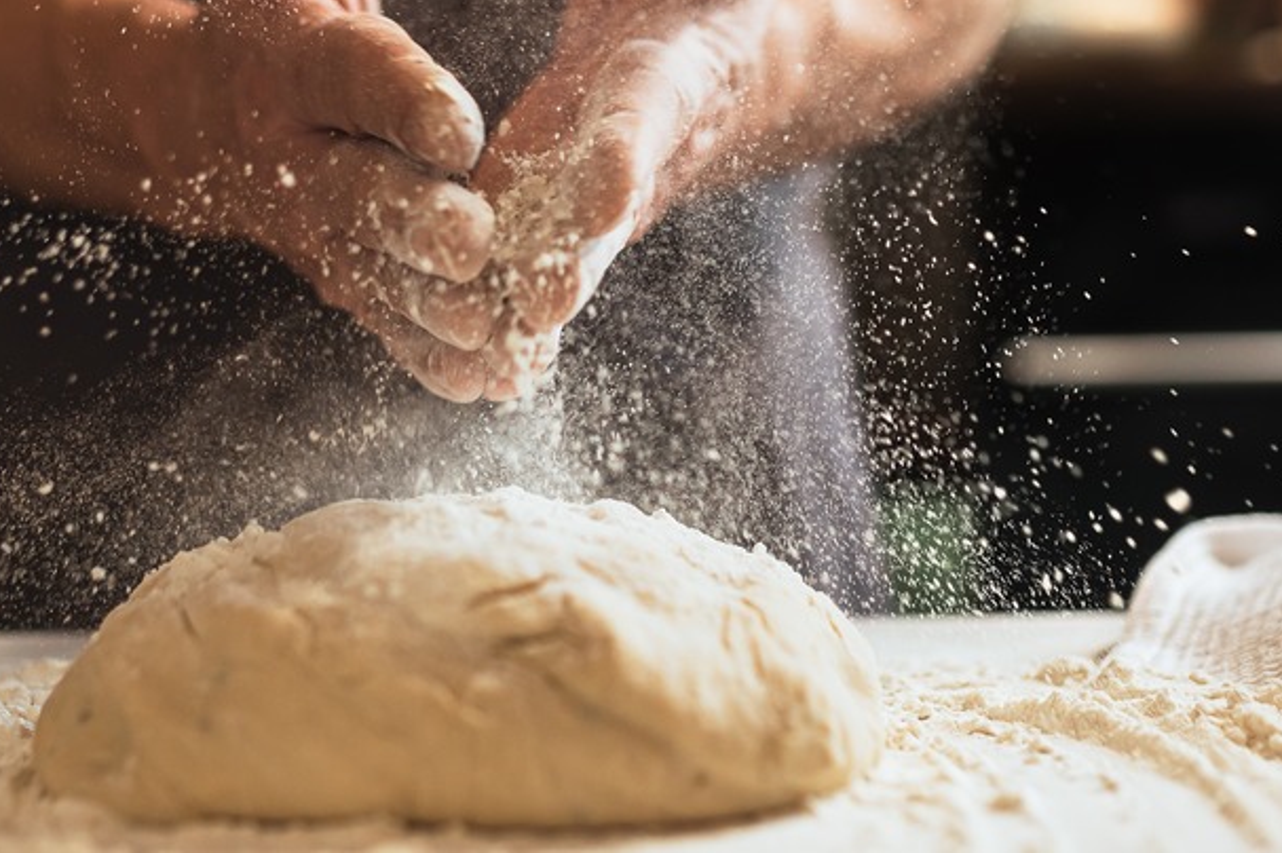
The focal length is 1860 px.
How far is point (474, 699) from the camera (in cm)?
53.7
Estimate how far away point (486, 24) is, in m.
0.786
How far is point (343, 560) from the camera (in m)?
0.567
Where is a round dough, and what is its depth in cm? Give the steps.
Pixel: (465, 674)
Endpoints: (53, 693), (871, 668)
Span in the image = √((871 - 53)² + (693 - 668)²) = 818 px
Real span ≈ 24.0 cm
Distance = focal length × real span / span in the image = 1860 × 24.0 / 818 = 54.6 cm
